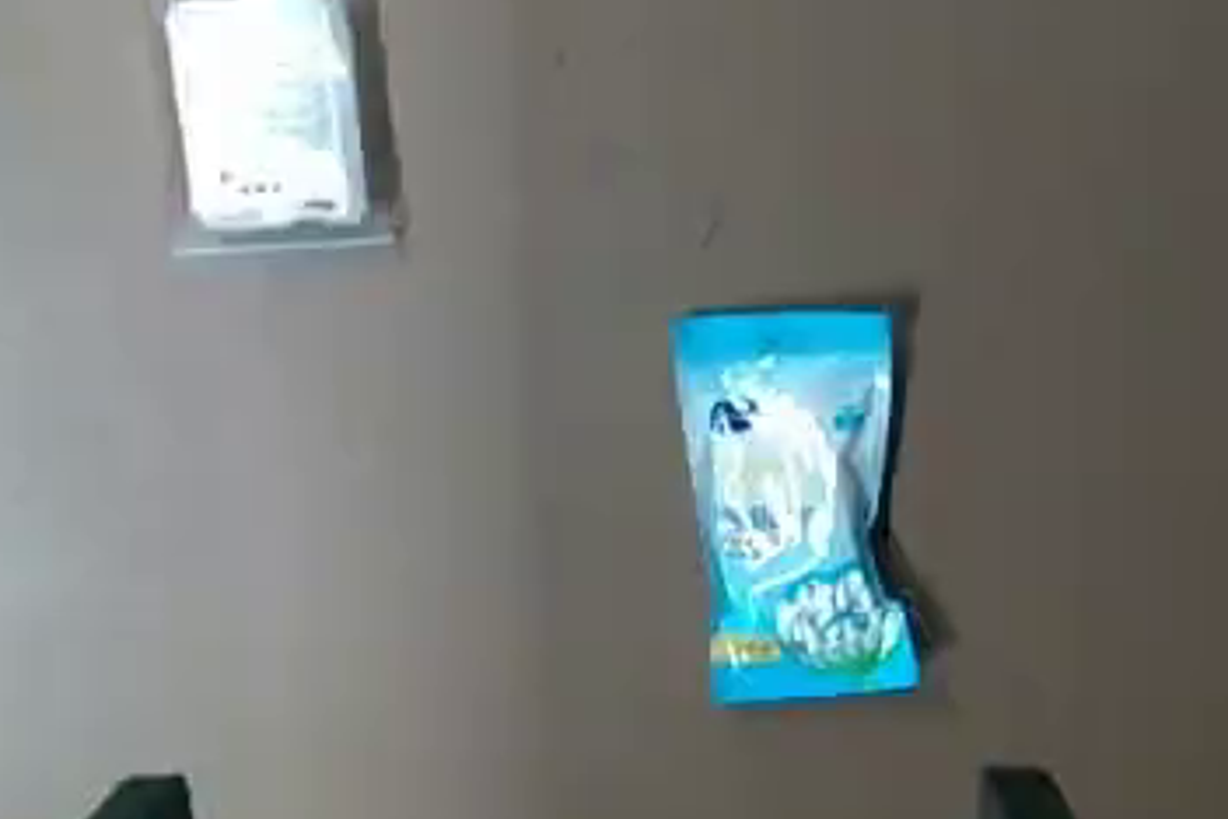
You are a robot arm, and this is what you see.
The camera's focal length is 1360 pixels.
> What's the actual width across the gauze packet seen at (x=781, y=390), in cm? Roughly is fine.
Close to 8 cm.
